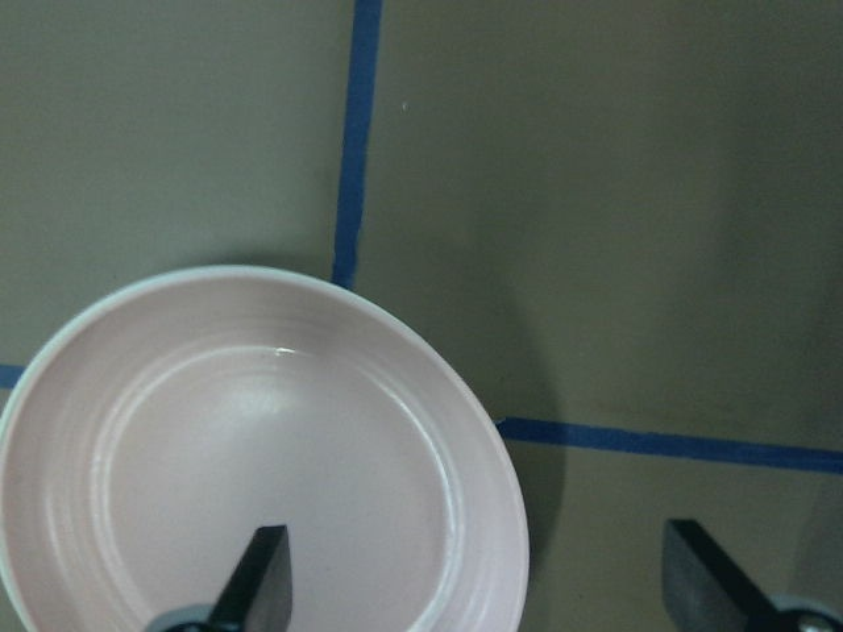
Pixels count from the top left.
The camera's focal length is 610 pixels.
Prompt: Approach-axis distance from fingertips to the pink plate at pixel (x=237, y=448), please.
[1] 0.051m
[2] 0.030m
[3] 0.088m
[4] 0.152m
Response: [3]

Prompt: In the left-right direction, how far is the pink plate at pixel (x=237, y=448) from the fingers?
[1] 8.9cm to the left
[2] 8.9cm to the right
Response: [1]

